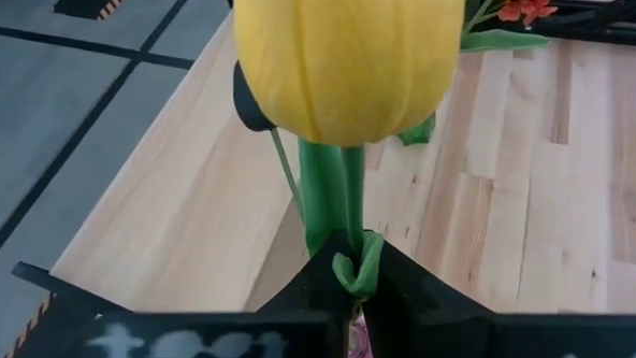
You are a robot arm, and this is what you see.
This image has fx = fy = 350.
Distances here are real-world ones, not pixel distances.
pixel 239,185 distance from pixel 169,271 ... 10 centimetres.
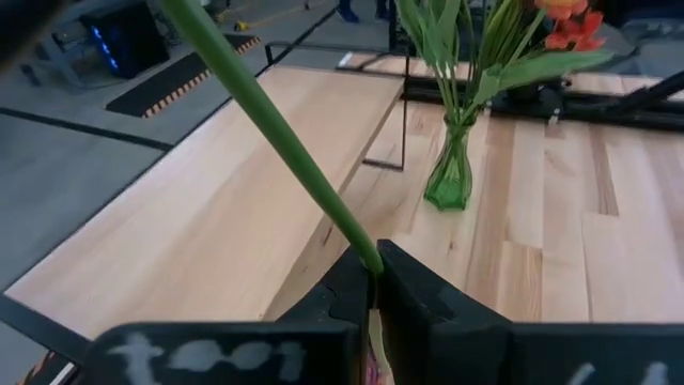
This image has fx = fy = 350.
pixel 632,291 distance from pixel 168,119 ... 258 centimetres.
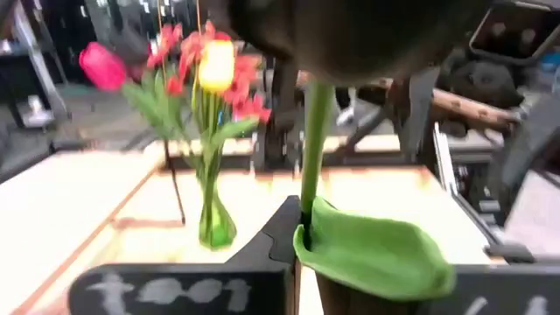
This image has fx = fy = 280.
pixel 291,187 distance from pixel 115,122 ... 369 centimetres.
